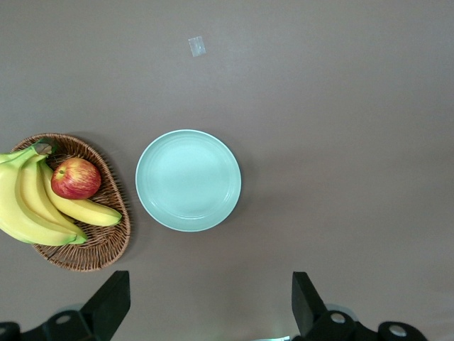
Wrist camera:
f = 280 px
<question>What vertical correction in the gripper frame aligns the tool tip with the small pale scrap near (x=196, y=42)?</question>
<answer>up 26.3 cm</answer>
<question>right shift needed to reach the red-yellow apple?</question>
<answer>no</answer>
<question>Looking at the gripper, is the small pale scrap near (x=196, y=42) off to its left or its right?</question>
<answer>left</answer>
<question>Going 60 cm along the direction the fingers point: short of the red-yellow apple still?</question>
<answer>no</answer>
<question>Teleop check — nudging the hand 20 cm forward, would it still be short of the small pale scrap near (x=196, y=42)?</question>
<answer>yes</answer>
